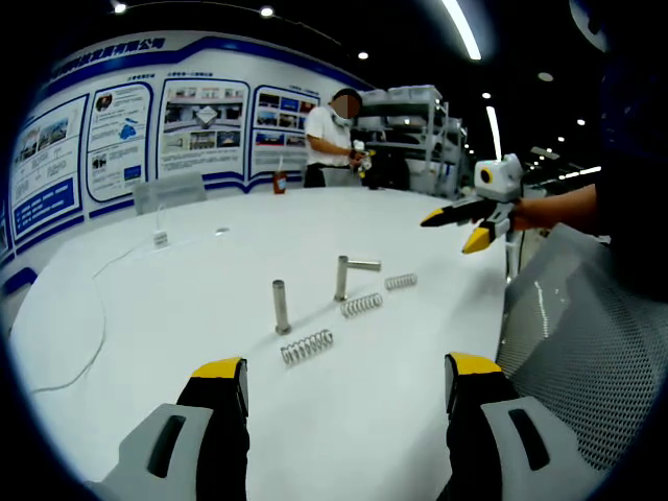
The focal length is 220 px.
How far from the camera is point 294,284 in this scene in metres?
0.305

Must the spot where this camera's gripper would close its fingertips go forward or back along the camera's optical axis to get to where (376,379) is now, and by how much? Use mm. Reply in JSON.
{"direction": "forward", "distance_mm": 55}

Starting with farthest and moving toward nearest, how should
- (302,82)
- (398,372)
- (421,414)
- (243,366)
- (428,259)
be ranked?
(302,82) > (428,259) > (398,372) > (421,414) > (243,366)

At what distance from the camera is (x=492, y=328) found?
23.0 cm

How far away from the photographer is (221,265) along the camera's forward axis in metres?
0.337

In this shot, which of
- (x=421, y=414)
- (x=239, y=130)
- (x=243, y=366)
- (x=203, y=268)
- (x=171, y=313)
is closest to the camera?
(x=243, y=366)

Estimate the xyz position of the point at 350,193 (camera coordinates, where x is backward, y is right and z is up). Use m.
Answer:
(-1.231, 0.054, 0.360)

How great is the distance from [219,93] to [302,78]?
1.100m

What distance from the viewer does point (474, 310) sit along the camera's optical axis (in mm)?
266

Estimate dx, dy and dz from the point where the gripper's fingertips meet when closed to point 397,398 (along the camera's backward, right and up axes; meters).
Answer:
(-0.036, 0.043, -0.058)

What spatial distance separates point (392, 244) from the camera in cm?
48.5

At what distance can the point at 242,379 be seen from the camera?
88 millimetres

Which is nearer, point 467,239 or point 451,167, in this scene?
point 467,239

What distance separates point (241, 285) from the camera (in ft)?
0.947

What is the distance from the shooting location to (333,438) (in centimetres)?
11.7

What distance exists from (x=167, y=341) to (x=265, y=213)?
572 mm

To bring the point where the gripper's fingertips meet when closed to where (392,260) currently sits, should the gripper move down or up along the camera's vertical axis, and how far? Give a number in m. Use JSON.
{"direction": "up", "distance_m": 0.051}

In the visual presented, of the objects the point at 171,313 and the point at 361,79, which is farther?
the point at 361,79

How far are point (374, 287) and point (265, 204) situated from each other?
682mm

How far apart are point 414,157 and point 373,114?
1.036 m

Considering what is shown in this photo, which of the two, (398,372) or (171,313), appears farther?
(171,313)

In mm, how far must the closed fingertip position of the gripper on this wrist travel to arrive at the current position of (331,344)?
97

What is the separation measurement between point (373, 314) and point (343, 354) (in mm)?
74

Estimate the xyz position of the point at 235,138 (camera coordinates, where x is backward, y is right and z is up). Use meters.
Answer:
(-1.858, -1.082, 1.217)

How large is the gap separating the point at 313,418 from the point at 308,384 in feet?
0.107

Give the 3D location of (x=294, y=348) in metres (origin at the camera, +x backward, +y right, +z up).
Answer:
(-0.194, -0.043, -0.087)

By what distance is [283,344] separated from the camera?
0.201 meters
